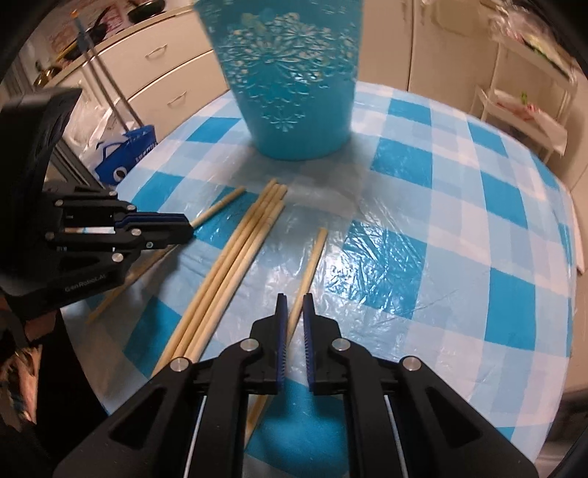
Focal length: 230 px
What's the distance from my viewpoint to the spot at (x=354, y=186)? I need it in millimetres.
172
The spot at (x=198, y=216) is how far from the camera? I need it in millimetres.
178
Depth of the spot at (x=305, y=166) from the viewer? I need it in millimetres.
190
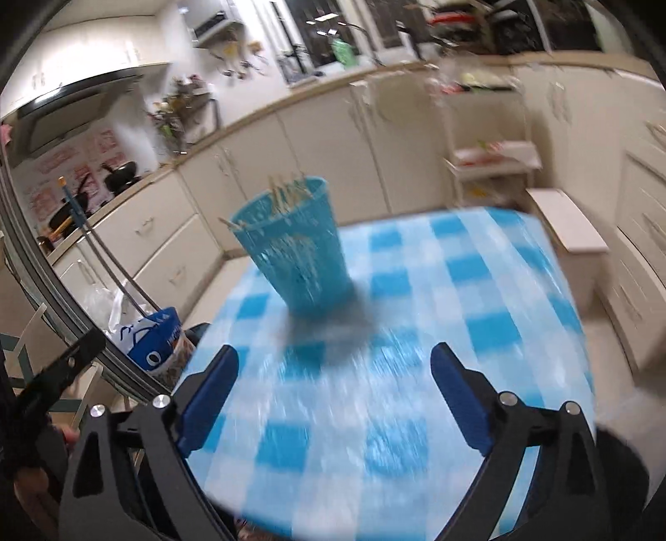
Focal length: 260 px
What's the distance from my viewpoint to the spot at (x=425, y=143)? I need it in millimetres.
965
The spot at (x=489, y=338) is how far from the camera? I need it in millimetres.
234
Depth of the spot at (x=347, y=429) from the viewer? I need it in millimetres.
216
